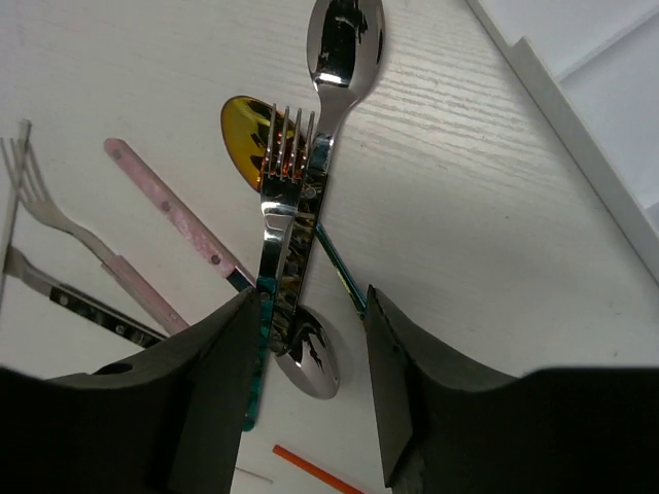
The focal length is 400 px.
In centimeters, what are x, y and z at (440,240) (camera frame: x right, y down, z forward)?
(6.3, -0.7, 22.9)

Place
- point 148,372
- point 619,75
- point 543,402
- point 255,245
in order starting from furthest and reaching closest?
point 255,245
point 619,75
point 148,372
point 543,402

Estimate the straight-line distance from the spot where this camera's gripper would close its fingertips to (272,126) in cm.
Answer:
10.8

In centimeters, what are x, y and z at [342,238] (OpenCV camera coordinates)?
(0.7, -0.9, 24.1)

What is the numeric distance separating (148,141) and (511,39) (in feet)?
0.70

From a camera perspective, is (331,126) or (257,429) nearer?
(331,126)

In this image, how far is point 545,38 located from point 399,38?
0.07m

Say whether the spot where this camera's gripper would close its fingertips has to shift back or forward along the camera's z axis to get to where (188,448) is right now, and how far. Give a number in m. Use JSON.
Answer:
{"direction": "back", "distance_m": 0.073}

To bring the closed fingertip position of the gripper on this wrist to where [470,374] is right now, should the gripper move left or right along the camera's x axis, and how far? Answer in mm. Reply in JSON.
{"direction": "right", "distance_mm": 32}

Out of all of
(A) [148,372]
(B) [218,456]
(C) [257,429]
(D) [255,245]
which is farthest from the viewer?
(C) [257,429]

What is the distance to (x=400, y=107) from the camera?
0.22 metres

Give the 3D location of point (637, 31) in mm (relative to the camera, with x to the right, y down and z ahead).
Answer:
(143, -103, 185)

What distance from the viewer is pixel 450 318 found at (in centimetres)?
23.7

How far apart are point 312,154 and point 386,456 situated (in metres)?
0.16

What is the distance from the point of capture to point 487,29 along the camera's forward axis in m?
0.20

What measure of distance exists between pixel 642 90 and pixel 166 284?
0.954ft

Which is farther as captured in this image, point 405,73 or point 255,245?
point 255,245

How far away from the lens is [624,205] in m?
0.18

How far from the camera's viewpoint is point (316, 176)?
0.734 feet

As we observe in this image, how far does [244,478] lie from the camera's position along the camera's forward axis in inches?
11.70

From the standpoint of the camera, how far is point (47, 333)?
0.31m

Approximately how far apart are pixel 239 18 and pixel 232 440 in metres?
0.22

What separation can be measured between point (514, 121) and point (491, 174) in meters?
0.03

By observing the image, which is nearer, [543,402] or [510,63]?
[543,402]

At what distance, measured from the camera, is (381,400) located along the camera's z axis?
0.12 meters

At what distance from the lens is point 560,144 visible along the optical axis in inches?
8.07

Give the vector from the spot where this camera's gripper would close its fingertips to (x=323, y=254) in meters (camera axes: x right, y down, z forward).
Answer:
(0.003, -0.016, 0.096)
